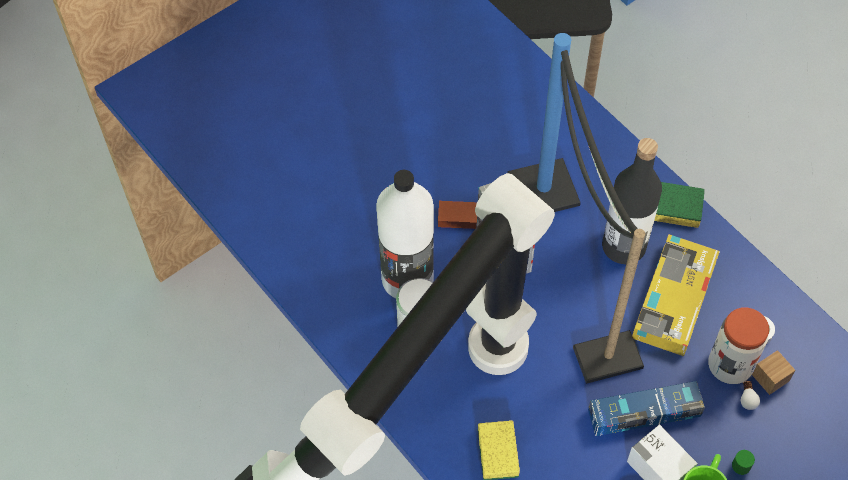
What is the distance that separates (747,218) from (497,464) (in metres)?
1.36

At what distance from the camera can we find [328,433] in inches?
67.30

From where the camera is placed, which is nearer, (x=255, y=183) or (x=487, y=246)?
(x=487, y=246)

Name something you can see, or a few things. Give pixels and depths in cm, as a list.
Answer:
- block (773, 372): 215.1 cm
- box (660, 457): 206.0 cm

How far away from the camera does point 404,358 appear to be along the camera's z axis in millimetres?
1754

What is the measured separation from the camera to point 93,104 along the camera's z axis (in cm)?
254.6

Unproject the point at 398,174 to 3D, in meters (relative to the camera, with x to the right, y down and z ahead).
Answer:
(-0.038, -0.098, 2.026)

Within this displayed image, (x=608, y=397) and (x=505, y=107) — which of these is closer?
(x=608, y=397)

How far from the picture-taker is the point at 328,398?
1.73 metres

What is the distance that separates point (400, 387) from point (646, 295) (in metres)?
0.63

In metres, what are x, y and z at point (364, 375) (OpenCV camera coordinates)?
(-0.077, 0.175, 1.750)

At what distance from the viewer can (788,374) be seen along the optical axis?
214.9 centimetres

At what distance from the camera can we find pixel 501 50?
99.74 inches

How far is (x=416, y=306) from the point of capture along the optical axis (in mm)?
1793

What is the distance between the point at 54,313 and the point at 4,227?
0.28m

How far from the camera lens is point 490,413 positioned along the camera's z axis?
216.5 centimetres

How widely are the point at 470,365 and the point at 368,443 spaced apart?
51.7 centimetres

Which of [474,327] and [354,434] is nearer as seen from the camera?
[354,434]
